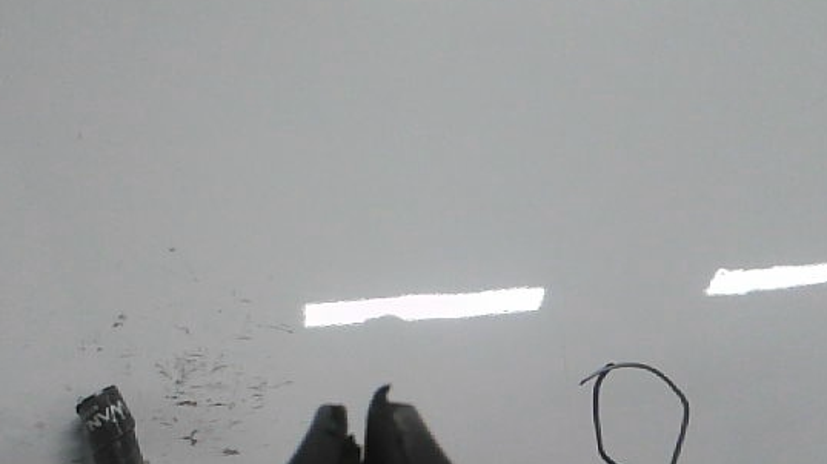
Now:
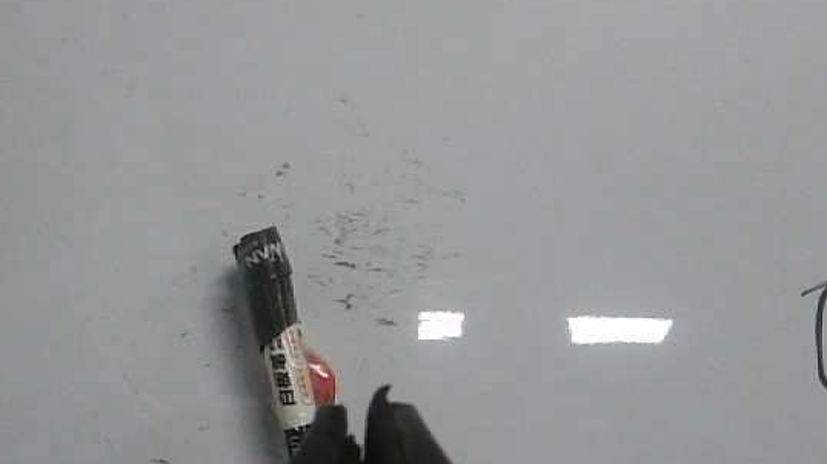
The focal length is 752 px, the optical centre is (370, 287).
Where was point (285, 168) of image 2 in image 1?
[121, 319]
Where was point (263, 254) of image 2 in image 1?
[104, 416]
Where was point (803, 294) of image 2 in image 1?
[581, 383]
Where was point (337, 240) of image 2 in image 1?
[177, 381]
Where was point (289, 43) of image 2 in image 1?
[115, 200]
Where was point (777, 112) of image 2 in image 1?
[551, 229]
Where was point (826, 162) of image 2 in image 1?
[593, 267]
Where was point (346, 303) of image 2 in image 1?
[191, 439]
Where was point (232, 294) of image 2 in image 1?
[81, 444]
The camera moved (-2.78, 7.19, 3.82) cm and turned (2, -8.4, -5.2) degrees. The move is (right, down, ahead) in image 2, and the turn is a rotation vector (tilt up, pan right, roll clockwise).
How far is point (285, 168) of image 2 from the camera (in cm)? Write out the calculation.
Same point in image 1: (121, 319)
Lens distortion: small
Without the rotation = (121, 319) rotated by (-2, 8.4, 5.2) degrees = (235, 327)
Parallax in y = 327 - 168 = 159 px
Pixels from centre = 327 - 287 = 40 px
Depth = (focal length · move down - pixels from centre · move ahead) / parallax = (752 · 7.19 - 40 · 3.82) / 159 = (5406.88 - 152.8) / 159 = 5254.08 / 159 = 33.0 cm
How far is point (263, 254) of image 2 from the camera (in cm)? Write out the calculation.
Same point in image 1: (104, 416)
Lens distortion: small
Without the rotation = (104, 416) rotated by (-2, 8.4, 5.2) degrees = (210, 418)
Parallax in y = 418 - 254 = 164 px
Pixels from centre = 418 - 287 = 131 px
Depth = (focal length · move down - pixels from centre · move ahead) / parallax = (752 · 7.19 - 131 · 3.82) / 164 = (5406.88 - 500.42) / 164 = 4906.46 / 164 = 29.9 cm
